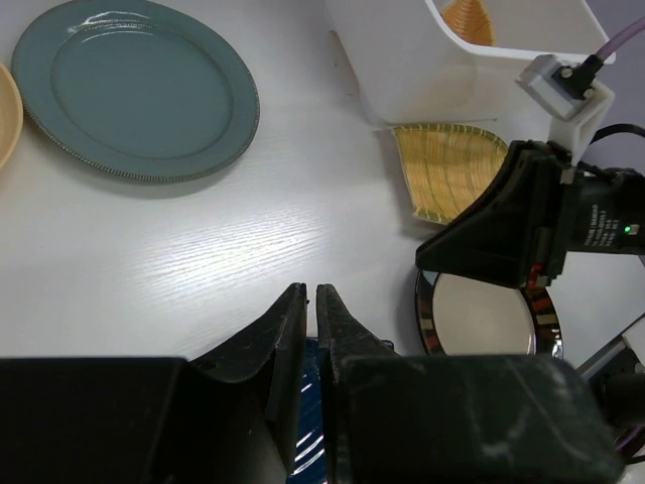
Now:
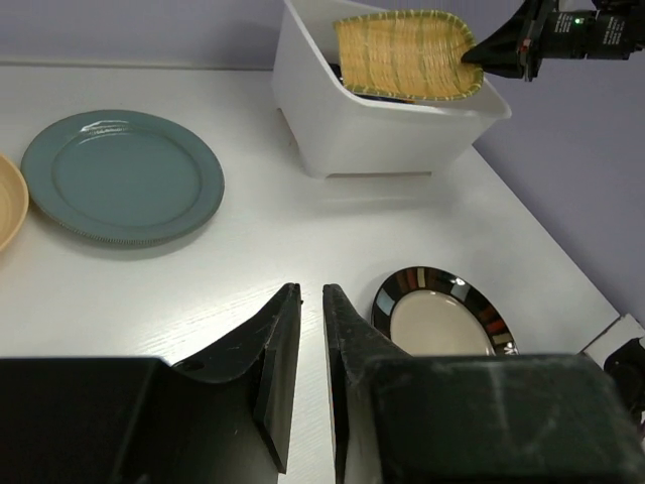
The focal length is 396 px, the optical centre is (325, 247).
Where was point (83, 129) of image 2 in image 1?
[88, 21]
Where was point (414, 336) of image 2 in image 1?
[454, 309]
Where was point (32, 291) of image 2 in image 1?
[31, 229]
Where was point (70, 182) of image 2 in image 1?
[73, 91]
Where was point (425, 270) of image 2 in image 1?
hidden
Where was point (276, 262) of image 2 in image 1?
[313, 214]
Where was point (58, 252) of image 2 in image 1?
[61, 182]
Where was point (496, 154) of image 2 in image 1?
hidden
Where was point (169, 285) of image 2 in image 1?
[191, 233]
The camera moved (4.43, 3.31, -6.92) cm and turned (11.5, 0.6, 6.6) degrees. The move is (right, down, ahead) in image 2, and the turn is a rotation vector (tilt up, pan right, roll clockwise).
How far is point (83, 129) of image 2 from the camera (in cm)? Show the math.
In image 1: (88, 21)
Lens distortion: small
With the camera's turn undone = (88, 21) rotated by (-11.5, -0.6, -6.6) degrees = (83, 141)
Disparity in y = 141 − 129 = 12 px
Pixels from centre = 141 − 247 = -106 px
Depth = (focal length × move down − pixels from centre × move ahead) / disparity = (396 × 3.31 − (-106) × (-6.92)) / 12 = (1310.76 − 733.52) / 12 = 577.24 / 12 = 48.1 cm
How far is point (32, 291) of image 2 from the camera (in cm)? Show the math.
In image 1: (31, 229)
Lens distortion: small
With the camera's turn undone = (31, 229) rotated by (-11.5, -0.6, -6.6) degrees = (23, 344)
Disparity in y = 344 − 291 = 53 px
Pixels from centre = 344 − 247 = 97 px
Depth = (focal length × move down − pixels from centre × move ahead) / disparity = (396 × 3.31 − 97 × (-6.92)) / 53 = (1310.76 − (-671.24)) / 53 = 1982 / 53 = 37.4 cm
